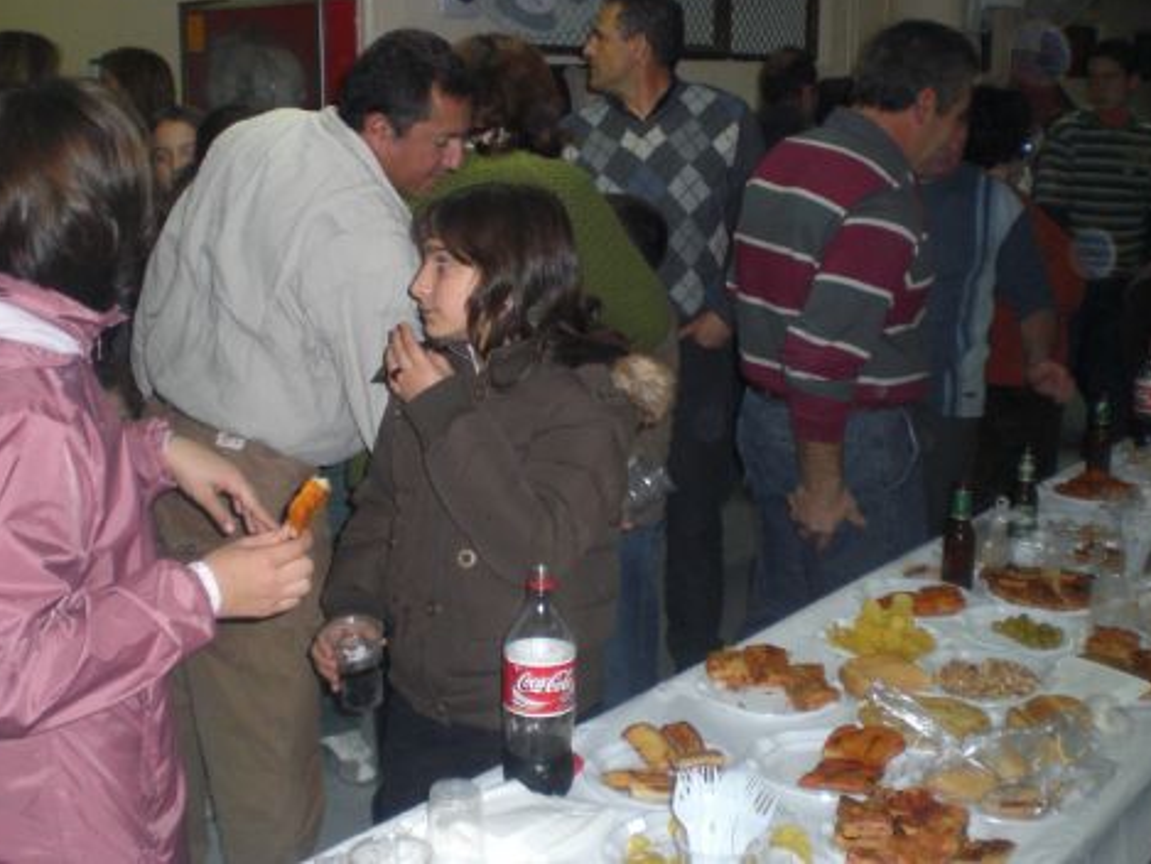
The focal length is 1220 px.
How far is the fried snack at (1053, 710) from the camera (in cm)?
153.4
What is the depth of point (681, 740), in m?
1.461
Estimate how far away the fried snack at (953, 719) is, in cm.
152.8
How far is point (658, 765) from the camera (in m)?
1.445
